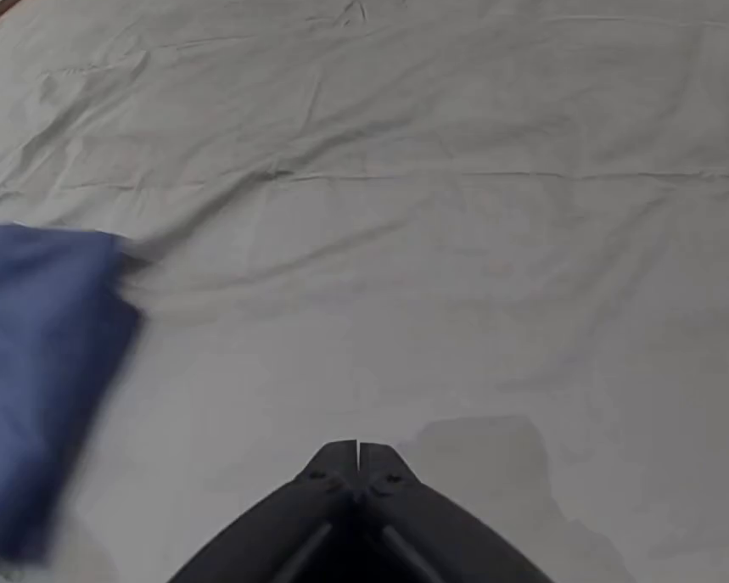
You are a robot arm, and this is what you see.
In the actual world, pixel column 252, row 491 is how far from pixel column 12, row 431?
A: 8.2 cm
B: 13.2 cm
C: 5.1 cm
B: 13.2 cm
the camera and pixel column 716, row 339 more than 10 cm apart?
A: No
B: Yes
B: Yes
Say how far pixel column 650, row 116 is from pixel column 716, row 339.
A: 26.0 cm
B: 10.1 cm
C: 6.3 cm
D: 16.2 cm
D: 16.2 cm
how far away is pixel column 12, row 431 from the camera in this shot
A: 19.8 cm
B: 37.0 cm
A: 19.8 cm
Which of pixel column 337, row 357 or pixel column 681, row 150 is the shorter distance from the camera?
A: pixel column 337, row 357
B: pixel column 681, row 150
A: pixel column 337, row 357
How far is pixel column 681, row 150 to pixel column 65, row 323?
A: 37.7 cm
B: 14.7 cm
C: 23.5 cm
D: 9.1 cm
A: 37.7 cm
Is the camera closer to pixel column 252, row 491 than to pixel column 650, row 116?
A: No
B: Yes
B: Yes
